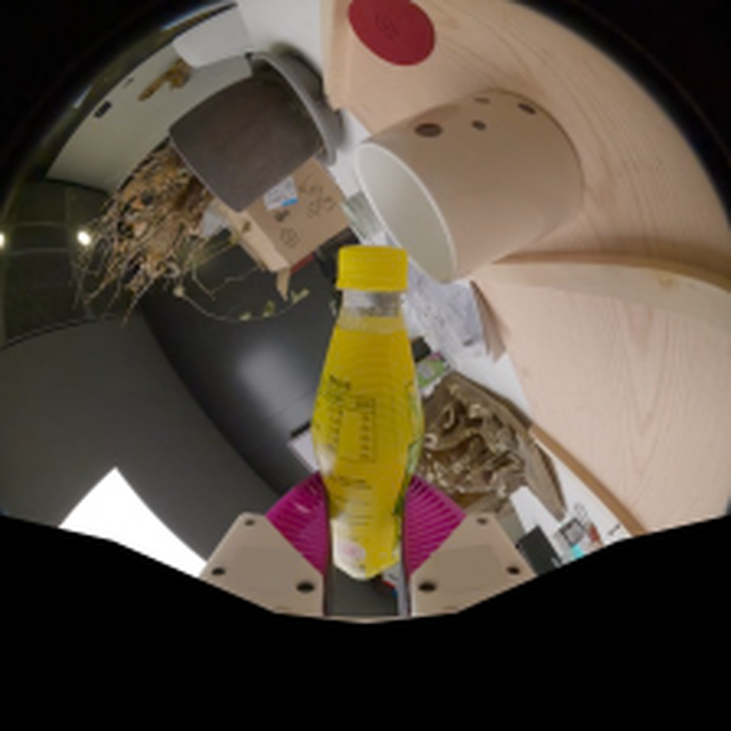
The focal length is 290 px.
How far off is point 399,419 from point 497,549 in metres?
0.06

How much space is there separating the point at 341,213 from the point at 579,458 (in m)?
0.71

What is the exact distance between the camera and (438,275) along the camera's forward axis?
0.455 ft

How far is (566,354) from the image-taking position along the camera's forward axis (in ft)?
0.69

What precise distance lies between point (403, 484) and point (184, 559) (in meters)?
2.06

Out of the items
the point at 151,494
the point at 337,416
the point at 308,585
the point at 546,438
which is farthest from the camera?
the point at 151,494

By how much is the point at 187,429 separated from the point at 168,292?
4.487 ft

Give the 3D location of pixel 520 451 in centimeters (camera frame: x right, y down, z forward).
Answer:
(26.2, 14.8, 41.8)

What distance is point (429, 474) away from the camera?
631 millimetres

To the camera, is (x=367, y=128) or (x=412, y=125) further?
(x=367, y=128)

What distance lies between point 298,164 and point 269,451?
9.093 feet

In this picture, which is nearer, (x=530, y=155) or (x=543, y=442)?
(x=530, y=155)

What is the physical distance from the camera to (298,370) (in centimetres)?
251.2

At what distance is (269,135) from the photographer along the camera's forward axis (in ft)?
0.85

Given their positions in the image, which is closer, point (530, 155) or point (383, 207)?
point (530, 155)

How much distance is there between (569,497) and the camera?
366 millimetres

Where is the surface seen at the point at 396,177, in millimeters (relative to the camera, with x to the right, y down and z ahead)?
(18, -108, 139)

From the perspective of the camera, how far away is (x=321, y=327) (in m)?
2.43

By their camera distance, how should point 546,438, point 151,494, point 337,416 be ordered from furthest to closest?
point 151,494 → point 546,438 → point 337,416

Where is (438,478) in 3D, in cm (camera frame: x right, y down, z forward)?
(17.2, 26.7, 62.1)

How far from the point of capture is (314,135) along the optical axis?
29.8cm

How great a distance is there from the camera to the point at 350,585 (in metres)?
2.53

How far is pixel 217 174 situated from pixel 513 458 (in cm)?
63.7
